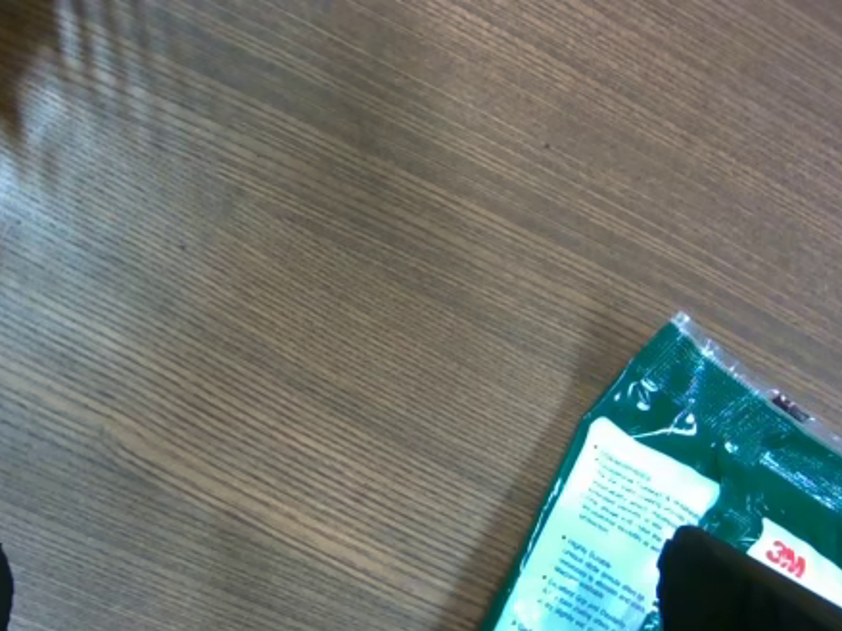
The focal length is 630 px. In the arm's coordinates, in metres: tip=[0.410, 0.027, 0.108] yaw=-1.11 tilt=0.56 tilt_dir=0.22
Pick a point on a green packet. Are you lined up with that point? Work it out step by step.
Green packet: at (699, 451)
Going straight down, the gripper lands at: (281, 473)
Gap right in the picture ≈ 0.152 m
Gap up in the picture ≈ 0.008 m
Picture right, in the arm's axes = (cos(yaw), sin(yaw)) = (cos(-1.11), sin(-1.11)) = (0.445, -0.896)
Picture up, in the arm's axes = (-sin(yaw), cos(yaw)) = (0.896, 0.445)
Move = gap right · picture right + gap up · picture up = 0.152 · (0.445, -0.896) + 0.008 · (0.896, 0.445) = (0.075, -0.133) m
New position = tip + move = (0.410, 0.027) + (0.075, -0.133) = (0.485, -0.106) m
Length of the move = √(0.075² + (-0.133)²) = 0.153 m
Lined up (within 0.02 m)? 0.153 ≥ 0.02, so no
